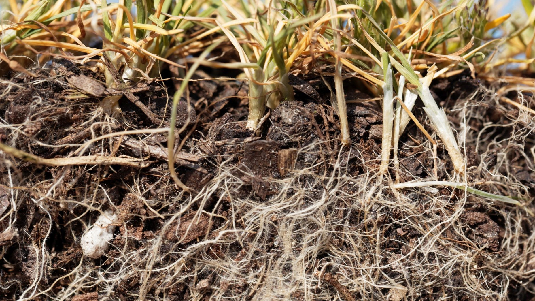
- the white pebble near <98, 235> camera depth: 104 millimeters.
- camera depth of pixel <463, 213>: 109 millimeters.
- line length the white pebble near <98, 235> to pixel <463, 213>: 74 millimeters.
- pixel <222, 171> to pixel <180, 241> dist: 16 millimeters.
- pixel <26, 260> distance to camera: 104 millimeters.
